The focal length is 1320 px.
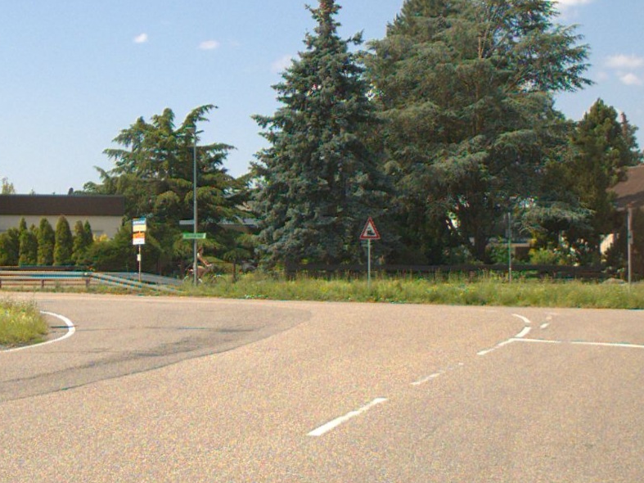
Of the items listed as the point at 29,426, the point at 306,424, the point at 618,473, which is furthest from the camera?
the point at 306,424

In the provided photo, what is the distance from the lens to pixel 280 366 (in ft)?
56.0

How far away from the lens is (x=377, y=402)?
13374 mm

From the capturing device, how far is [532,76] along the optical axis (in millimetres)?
74681

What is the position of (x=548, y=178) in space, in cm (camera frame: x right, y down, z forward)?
(1208, -325, 7239)

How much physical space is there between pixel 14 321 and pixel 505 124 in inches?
1943

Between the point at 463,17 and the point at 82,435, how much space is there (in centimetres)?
6751

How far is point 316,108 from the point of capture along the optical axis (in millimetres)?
66269

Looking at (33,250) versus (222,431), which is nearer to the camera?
(222,431)

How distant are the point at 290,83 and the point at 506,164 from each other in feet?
42.7

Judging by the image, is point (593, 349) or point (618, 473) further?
point (593, 349)

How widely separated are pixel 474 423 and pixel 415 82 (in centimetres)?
6450

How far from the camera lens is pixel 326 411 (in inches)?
495

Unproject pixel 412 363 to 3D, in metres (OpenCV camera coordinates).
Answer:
(1.19, 1.54, 17.68)

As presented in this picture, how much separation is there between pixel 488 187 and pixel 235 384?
5718cm

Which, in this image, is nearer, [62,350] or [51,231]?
[62,350]

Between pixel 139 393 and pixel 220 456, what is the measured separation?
4006 millimetres

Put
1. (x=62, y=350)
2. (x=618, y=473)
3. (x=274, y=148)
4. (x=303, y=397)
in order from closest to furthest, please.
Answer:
(x=618, y=473), (x=303, y=397), (x=62, y=350), (x=274, y=148)

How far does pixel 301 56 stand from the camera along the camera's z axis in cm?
6712

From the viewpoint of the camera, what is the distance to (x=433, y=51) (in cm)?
7101

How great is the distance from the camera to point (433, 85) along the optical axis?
72318 millimetres

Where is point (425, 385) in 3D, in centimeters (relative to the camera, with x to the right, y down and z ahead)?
(115, 156, 1509)

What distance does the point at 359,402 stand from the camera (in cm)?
1334
